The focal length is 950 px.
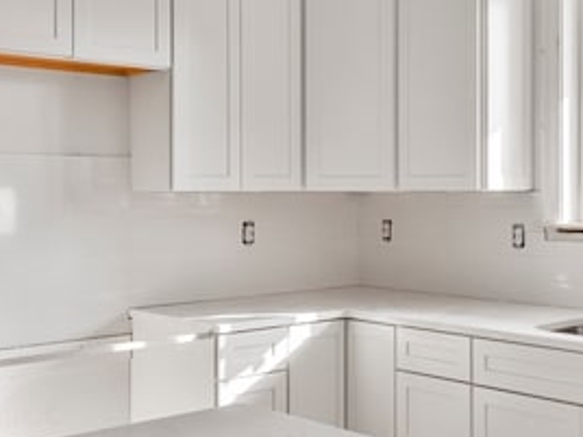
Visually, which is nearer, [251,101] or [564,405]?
[564,405]

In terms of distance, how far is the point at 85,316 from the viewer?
3937 mm

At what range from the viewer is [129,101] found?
3.99 metres

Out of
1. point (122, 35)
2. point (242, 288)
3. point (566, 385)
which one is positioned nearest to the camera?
point (566, 385)

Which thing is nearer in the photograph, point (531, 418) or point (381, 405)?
point (531, 418)

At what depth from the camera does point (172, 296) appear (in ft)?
13.7

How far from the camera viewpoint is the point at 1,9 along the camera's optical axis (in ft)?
10.9

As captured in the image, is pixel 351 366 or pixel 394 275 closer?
pixel 351 366

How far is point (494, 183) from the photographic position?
3722 mm

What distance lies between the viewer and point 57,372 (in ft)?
12.6

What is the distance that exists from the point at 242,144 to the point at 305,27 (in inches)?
23.4

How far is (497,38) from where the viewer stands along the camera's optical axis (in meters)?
3.72

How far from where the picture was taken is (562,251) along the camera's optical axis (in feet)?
12.4

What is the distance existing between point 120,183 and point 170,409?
93cm

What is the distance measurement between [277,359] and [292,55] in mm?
1278

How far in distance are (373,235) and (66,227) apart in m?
1.51

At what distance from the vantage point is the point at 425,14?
152 inches

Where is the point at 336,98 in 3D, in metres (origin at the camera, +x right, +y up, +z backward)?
(0.19, 0.51, -4.02)

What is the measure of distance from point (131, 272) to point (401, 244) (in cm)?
126

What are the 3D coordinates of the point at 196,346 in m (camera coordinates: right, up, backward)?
(-0.35, -0.48, -3.70)

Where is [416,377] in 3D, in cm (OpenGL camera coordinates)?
(47, -59, -353)

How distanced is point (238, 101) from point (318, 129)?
372 mm

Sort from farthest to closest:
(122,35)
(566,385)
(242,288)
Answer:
(242,288) → (122,35) → (566,385)
